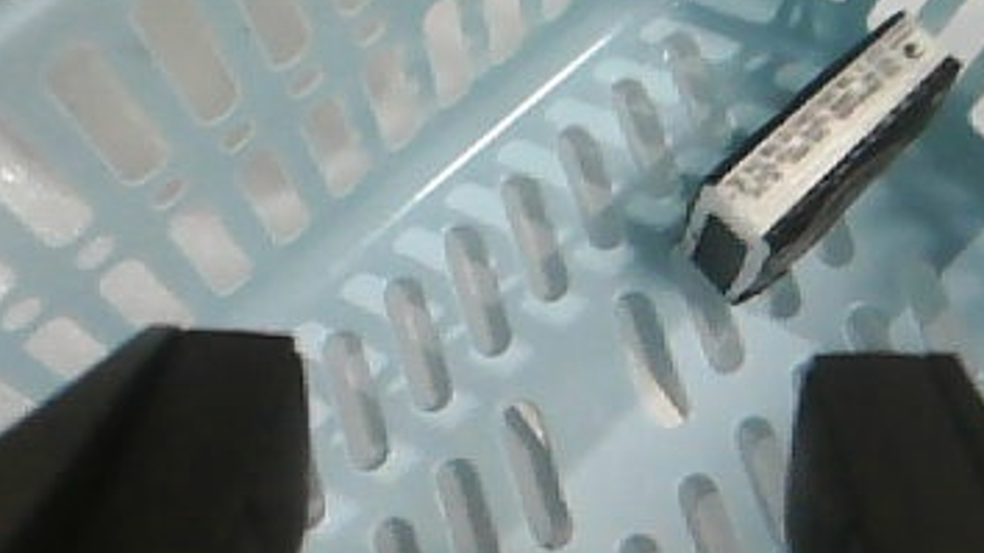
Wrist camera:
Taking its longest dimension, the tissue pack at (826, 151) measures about 8.4 centimeters.
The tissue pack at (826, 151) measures 3.0 centimeters across.
